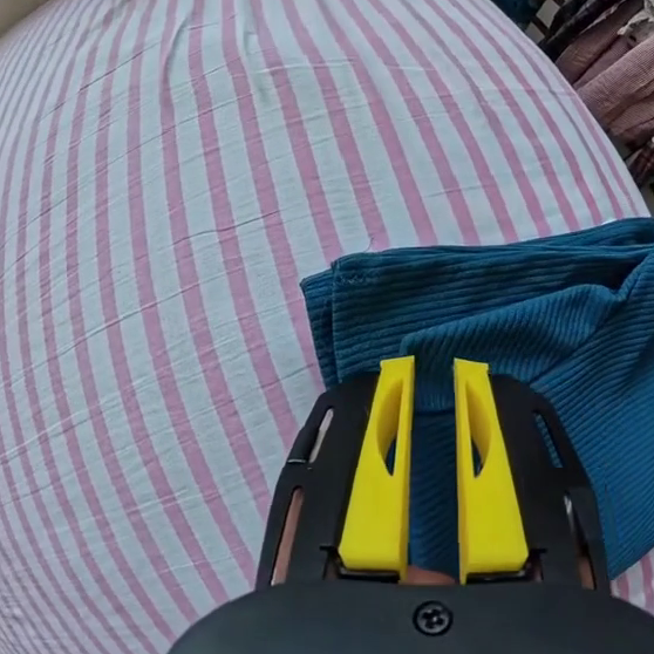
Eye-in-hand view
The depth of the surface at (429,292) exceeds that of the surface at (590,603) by 0.188 meters.
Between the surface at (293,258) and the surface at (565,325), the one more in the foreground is the surface at (565,325).
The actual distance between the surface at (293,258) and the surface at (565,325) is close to 0.217 meters.
